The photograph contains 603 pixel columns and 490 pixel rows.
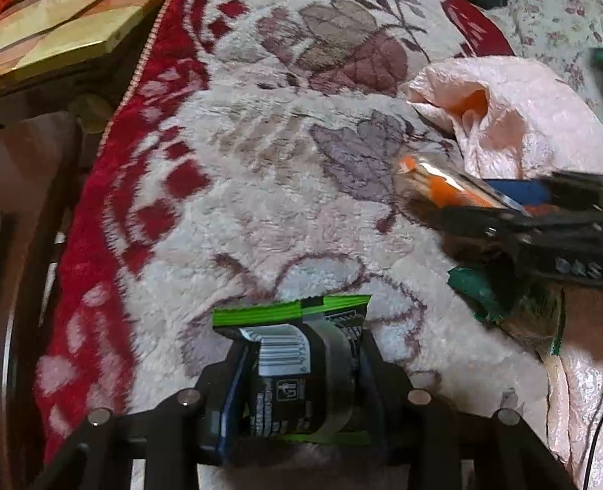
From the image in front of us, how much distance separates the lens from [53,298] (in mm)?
144

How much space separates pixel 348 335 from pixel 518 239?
91 mm

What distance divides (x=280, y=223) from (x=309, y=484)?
0.14m

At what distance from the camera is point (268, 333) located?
0.10 meters

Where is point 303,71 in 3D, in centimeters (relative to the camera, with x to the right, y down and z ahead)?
(0.2, -18.8, 29.6)

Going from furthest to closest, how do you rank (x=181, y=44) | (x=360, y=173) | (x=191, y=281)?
(x=181, y=44), (x=360, y=173), (x=191, y=281)

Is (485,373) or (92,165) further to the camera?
(92,165)

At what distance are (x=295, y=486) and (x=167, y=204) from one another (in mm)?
169

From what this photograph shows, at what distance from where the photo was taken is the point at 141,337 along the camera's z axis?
135 millimetres

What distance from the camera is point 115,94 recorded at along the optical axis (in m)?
0.35

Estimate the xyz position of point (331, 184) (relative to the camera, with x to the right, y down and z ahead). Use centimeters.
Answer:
(2.0, -4.1, 20.5)

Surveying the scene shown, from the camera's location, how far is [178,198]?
177 millimetres

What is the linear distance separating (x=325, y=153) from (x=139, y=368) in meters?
0.18

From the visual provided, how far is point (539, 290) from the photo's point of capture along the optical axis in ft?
0.56

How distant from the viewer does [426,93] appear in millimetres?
299

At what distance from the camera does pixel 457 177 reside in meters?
0.17

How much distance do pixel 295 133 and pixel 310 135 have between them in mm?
12

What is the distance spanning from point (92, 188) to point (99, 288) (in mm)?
84

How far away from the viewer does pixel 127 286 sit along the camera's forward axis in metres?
0.15

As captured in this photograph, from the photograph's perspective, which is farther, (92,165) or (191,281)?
(92,165)

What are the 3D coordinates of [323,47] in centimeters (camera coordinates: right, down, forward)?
(2.3, -21.4, 28.4)

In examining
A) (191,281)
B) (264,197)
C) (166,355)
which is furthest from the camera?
(264,197)
